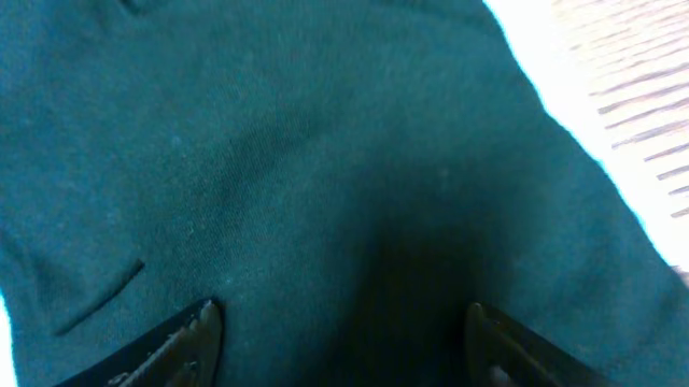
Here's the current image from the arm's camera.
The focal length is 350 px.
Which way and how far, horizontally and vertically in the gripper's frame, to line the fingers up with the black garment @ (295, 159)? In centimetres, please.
left: 1.4cm, up: 3.6cm
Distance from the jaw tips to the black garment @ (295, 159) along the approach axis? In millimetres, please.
29mm
